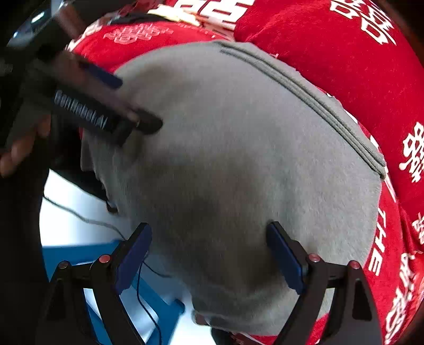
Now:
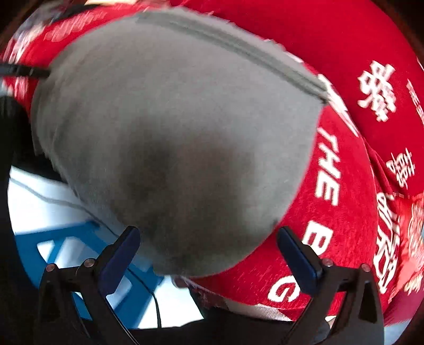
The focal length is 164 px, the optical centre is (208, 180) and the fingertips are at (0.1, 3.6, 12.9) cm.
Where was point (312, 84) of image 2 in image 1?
[375, 160]
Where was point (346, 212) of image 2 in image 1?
[381, 280]
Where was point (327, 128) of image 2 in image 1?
[381, 204]
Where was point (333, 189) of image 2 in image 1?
[378, 262]
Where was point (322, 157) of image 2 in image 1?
[377, 236]
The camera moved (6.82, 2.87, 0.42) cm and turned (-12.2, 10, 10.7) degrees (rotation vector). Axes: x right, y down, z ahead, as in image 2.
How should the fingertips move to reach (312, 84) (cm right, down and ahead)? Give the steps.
Match in image 1: (375, 160)
Lens distortion: too large to triangulate
Depth by eye ≈ 18.1 cm
Right of the camera ≈ 16.1 cm
Down from the camera ≈ -14.8 cm
Offset = (right, down, depth) − fingertips = (16.1, -14.8, 18.1) − (0.1, 3.6, 12.9) = (16.0, -18.4, 5.2) cm
If I closed now, would that point be between the fingertips? no
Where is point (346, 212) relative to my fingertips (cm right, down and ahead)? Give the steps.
Match in image 1: (381, 280)
Lens distortion: too large to triangulate
Depth by eye ≈ 14.0 cm
Right of the camera ≈ 16.4 cm
Down from the camera ≈ 3.8 cm
Offset = (right, down, depth) − fingertips = (16.4, 3.8, 14.0) − (0.1, 3.6, 12.9) = (16.3, 0.2, 1.1) cm
If I closed now, would that point be between the fingertips? no
